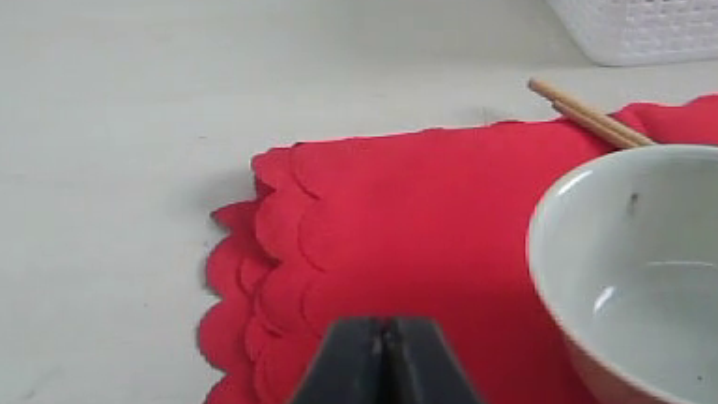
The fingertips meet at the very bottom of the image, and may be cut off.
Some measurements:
### Could you estimate how far the red cloth near (406, 223) is from the fingertips of the gripper (meters)? Use a full sentence.
Right now, the red cloth near (406, 223) is 0.270 metres from the gripper tips.

